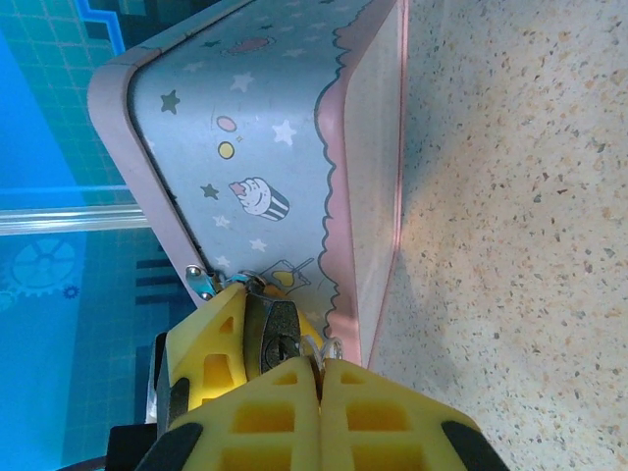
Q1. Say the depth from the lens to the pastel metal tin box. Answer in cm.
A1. 10.3

